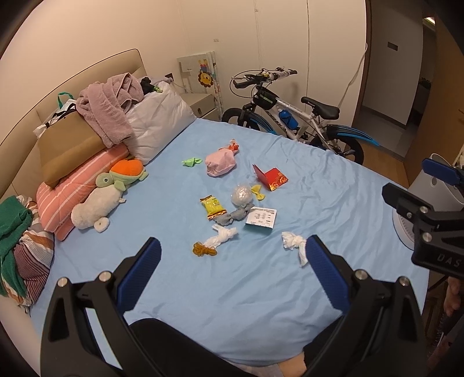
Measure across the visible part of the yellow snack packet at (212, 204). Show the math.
Real size ~ 7.9 cm
Opposite edges: (208, 195), (217, 215)
Apparent size = sqrt((217 - 208)**2 + (215 - 195)**2) = 22 px
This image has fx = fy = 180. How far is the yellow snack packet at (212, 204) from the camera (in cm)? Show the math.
Depth = focal length * real size / apparent size = 180 * 7.9 / 22 = 64.6 cm
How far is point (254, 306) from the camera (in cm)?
39.7
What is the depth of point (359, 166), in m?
0.685
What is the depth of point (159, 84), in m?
0.860
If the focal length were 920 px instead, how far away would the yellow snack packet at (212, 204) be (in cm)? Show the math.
Depth = focal length * real size / apparent size = 920 * 7.9 / 22 = 330.4 cm
